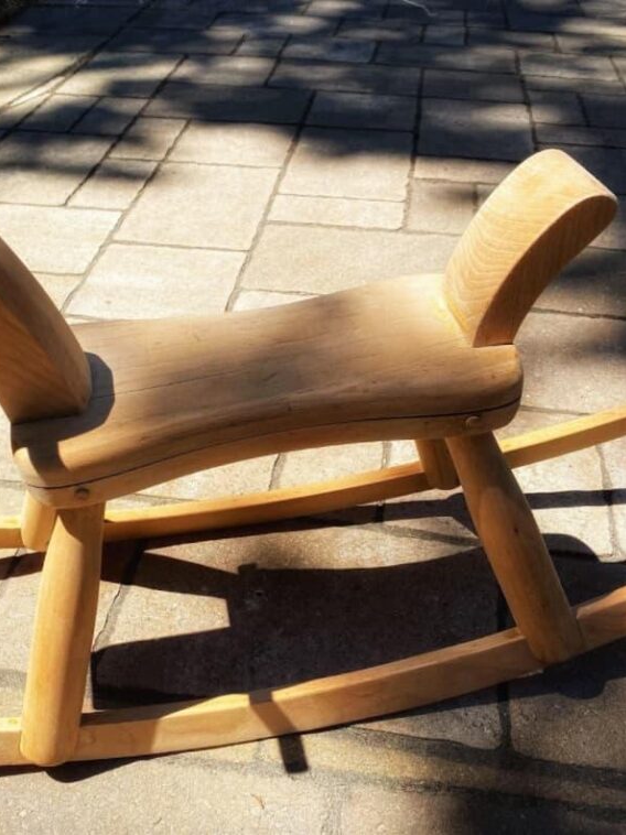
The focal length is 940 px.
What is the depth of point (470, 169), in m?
3.053
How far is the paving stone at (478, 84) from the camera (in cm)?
367.6
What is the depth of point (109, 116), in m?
3.451
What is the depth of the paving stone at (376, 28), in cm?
426.2
